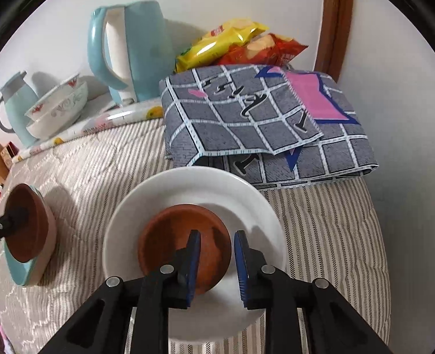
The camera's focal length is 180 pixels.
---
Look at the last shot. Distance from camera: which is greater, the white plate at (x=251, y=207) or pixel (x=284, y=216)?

pixel (x=284, y=216)

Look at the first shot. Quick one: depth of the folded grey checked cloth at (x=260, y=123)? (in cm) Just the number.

19.4

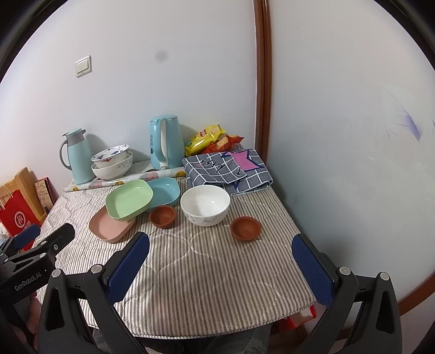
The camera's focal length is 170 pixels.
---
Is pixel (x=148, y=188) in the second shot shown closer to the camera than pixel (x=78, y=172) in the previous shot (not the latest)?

No.

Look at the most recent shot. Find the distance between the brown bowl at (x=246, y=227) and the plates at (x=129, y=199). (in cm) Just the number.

34.1

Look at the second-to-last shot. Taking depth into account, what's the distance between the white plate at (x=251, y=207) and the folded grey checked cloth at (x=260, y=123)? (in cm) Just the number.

11.3

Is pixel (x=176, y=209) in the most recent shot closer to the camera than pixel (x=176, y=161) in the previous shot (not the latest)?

No.

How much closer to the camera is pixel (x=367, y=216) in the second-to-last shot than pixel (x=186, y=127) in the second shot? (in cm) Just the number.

54.7

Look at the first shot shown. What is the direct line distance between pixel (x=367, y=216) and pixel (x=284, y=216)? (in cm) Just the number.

12.0

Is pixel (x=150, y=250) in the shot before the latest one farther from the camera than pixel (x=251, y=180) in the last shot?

No.

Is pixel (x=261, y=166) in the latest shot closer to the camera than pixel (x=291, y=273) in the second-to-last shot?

No.

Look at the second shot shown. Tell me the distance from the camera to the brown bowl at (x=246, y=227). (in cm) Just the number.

39.7

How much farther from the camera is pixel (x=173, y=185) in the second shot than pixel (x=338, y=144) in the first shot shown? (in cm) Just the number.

35.1

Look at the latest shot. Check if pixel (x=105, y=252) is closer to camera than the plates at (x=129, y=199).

Yes.

